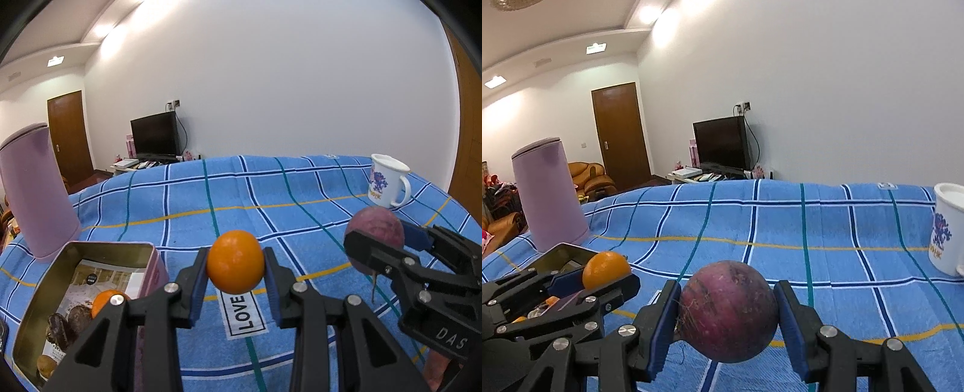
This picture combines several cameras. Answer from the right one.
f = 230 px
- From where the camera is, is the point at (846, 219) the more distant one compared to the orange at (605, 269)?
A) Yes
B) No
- A
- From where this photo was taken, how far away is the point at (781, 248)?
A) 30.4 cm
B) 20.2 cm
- A
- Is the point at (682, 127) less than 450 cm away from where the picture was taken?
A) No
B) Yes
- B
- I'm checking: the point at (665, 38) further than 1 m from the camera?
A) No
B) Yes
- B
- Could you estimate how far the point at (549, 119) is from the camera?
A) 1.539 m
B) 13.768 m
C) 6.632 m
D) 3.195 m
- D
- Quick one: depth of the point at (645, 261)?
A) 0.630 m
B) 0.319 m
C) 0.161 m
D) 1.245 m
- B
